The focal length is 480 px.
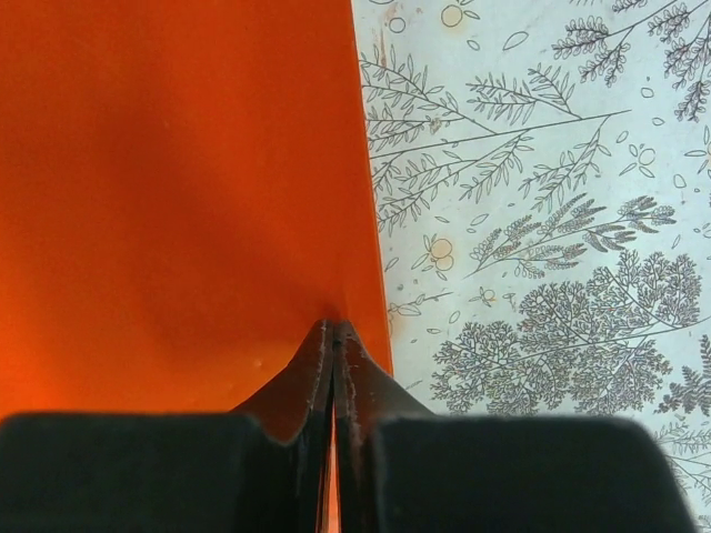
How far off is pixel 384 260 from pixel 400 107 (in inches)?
2.65

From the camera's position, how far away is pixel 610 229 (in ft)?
0.79

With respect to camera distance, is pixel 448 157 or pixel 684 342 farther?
pixel 684 342

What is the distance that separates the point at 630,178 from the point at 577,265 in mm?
48

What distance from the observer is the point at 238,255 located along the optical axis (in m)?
0.20

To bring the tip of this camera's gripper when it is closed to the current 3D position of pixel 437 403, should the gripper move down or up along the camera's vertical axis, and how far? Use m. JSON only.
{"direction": "down", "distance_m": 0.053}

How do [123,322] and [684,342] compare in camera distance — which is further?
[684,342]

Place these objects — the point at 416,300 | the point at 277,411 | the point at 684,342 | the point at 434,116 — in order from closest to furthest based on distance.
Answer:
1. the point at 277,411
2. the point at 434,116
3. the point at 416,300
4. the point at 684,342

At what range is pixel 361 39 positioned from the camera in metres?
0.19

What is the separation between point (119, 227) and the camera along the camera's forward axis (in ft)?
0.63

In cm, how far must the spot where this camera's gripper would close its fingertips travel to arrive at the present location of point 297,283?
6.8

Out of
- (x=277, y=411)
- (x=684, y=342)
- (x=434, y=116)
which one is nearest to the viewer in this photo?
(x=277, y=411)

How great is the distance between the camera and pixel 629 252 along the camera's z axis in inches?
9.75

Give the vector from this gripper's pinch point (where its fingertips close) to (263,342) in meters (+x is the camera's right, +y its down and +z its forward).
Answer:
(-0.036, 0.015, 0.070)

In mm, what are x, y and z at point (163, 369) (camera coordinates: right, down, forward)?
(-88, 47, 215)

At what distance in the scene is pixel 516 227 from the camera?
230 mm

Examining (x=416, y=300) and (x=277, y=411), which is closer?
(x=277, y=411)

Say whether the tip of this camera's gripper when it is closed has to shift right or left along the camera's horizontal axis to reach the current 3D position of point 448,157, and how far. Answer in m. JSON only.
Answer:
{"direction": "right", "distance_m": 0.047}

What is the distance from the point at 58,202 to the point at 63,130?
28 millimetres

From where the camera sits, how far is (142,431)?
0.107 ft

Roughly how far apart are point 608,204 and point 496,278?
0.06 metres

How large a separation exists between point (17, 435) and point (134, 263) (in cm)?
17.9

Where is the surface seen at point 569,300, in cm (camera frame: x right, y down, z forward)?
(11.0, 1.8, 25.1)

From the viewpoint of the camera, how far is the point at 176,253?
19.9 centimetres

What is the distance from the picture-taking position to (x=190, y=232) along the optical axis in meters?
0.20

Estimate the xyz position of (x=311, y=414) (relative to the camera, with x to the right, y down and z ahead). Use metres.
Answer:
(-0.007, 0.024, 0.078)
